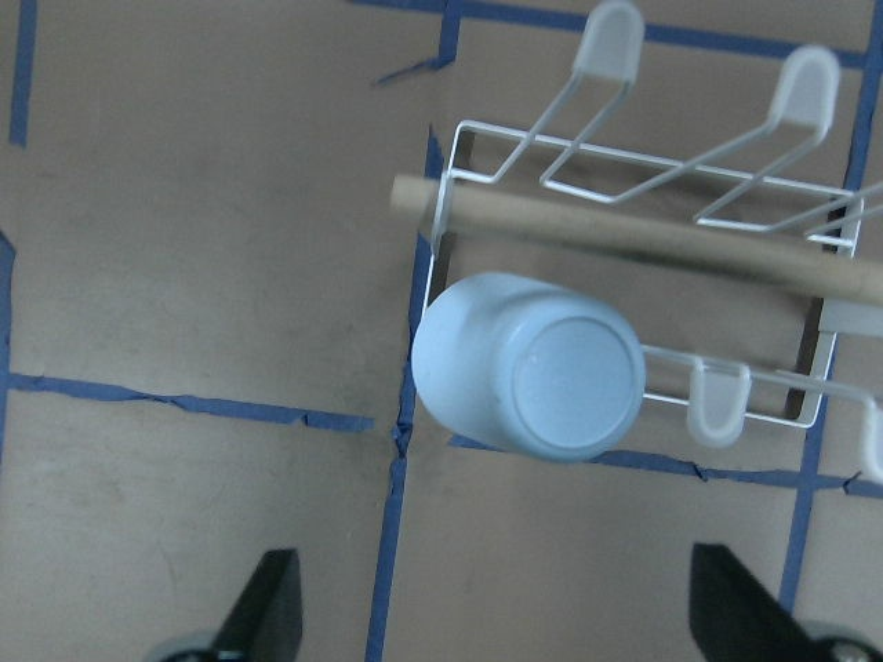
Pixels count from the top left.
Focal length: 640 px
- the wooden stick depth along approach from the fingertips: 0.038 meters
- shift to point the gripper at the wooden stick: right: 0.086 meters, up: 0.077 meters
